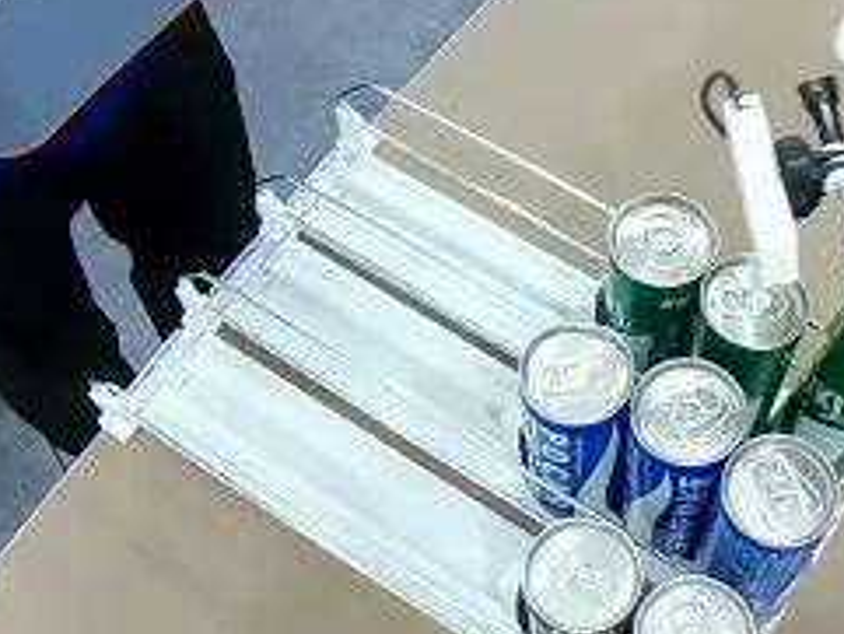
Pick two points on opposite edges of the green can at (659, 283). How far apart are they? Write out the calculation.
Real span ≈ 4.2 cm
Edge pixels: (608, 273), (698, 291)
Span in the image = √((698 − 608)² + (291 − 273)²) = 92 px
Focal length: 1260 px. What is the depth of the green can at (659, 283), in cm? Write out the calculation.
Depth = focal length × real span / span in the image = 1260 × 4.2 / 92 = 57.5 cm
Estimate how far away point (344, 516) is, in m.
0.67
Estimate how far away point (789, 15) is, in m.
0.82
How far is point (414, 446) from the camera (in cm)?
68.9
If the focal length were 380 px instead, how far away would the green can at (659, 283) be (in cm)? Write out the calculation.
Depth = focal length × real span / span in the image = 380 × 4.2 / 92 = 17.3 cm
